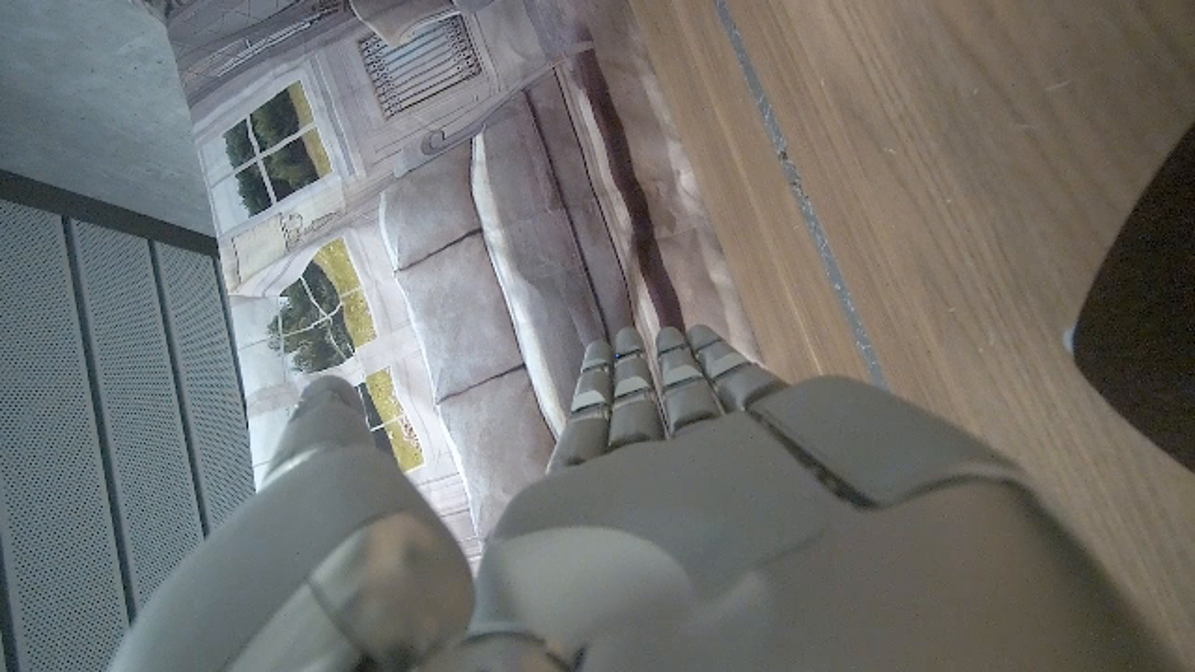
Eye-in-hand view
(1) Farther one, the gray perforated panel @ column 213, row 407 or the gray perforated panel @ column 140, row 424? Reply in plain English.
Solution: In terms of distance to the camera, between the gray perforated panel @ column 213, row 407 and the gray perforated panel @ column 140, row 424 the larger belongs to the gray perforated panel @ column 213, row 407.
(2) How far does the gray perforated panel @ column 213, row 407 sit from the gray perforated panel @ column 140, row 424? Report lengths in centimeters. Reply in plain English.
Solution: Straight-line distance, the gray perforated panel @ column 140, row 424 to the gray perforated panel @ column 213, row 407: 18.6 centimeters.
